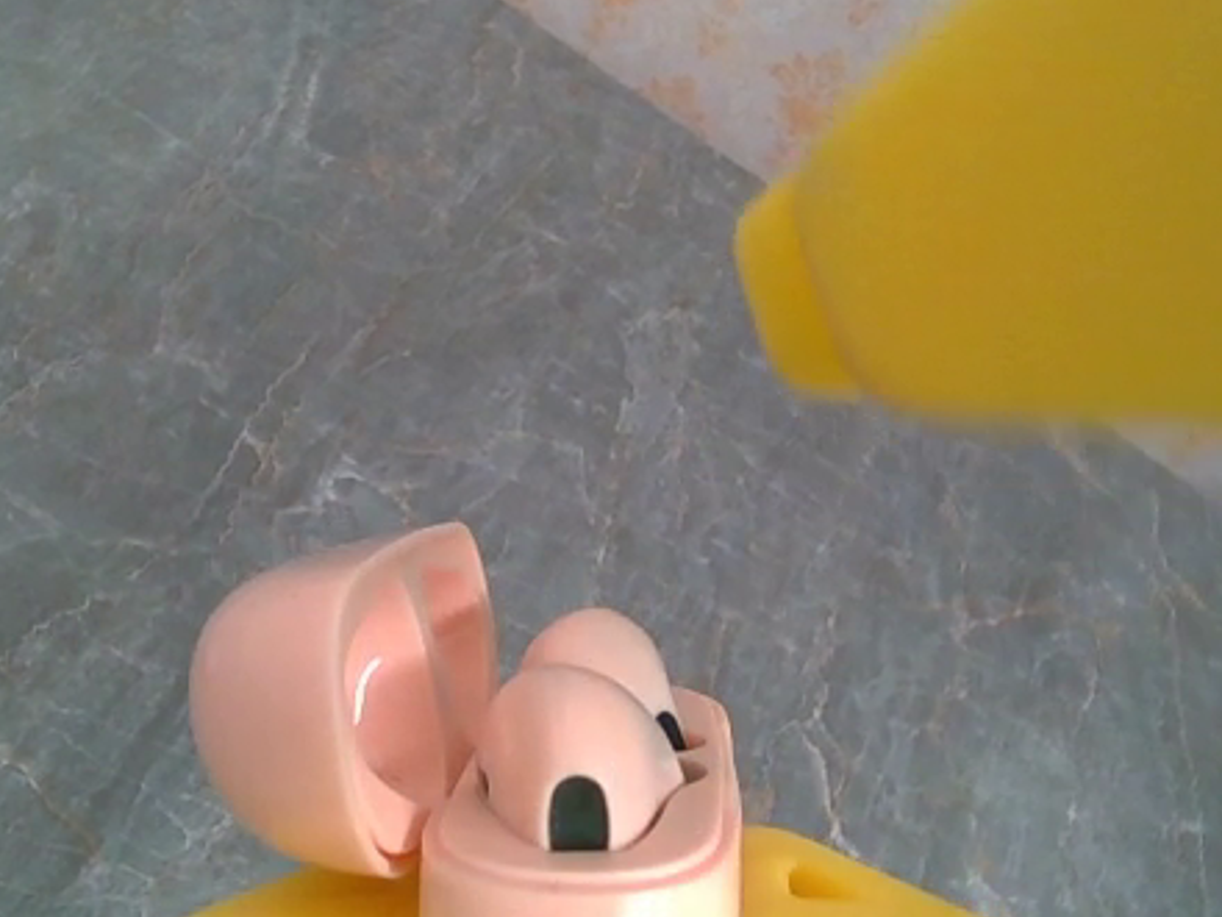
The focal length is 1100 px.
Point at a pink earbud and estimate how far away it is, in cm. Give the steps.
Location: (579, 768)
Edge pixels: (499, 691), (643, 835)
Apparent size = √((643 − 499)² + (835 − 691)²) = 204 px
True size ≈ 1.3 cm
Depth = focal length × true size / apparent size = 1100 × 1.3 / 204 = 7.0 cm
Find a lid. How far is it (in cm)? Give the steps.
Location: (345, 671)
Edge pixels: (316, 557), (389, 873)
Apparent size = √((389 − 316)² + (873 − 557)²) = 324 px
True size ≈ 2.1 cm
Depth = focal length × true size / apparent size = 1100 × 2.1 / 324 = 7.1 cm
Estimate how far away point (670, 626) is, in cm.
36.3
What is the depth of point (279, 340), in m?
0.381
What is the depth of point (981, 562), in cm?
45.1
